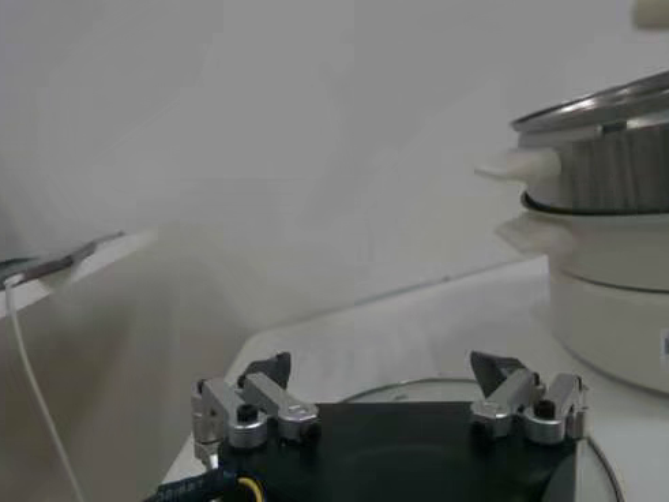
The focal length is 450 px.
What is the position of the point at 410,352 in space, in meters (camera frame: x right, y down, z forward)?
(0.087, 0.115, 0.506)

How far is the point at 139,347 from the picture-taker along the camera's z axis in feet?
2.50

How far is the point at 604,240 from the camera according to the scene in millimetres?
308

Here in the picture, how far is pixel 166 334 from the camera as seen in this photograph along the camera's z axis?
0.75 m

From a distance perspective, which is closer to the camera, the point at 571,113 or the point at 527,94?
the point at 571,113

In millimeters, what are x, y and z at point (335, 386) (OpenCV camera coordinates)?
(2, 146, 482)

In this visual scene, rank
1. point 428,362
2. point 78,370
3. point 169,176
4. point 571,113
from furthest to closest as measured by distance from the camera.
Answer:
point 78,370, point 169,176, point 428,362, point 571,113

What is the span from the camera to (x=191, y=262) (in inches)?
28.36

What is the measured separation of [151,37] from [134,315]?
1.397 ft

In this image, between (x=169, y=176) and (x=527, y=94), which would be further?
(x=169, y=176)

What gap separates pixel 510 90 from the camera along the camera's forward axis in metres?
0.62

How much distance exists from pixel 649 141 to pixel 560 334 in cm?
20.6

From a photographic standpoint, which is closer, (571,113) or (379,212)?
(571,113)

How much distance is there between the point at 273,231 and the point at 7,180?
0.42m

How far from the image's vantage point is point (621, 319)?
0.32 m

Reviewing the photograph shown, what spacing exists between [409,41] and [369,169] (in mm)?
183

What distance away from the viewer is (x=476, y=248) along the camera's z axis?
67.7 cm

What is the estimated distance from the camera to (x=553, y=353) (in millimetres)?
413

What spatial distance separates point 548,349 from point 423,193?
1.024 ft

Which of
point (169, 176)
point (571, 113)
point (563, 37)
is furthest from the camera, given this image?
point (169, 176)

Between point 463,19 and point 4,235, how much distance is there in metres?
0.77

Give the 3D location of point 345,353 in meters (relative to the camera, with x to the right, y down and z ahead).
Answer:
(0.014, 0.127, 0.552)

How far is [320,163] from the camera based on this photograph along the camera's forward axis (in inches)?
26.33
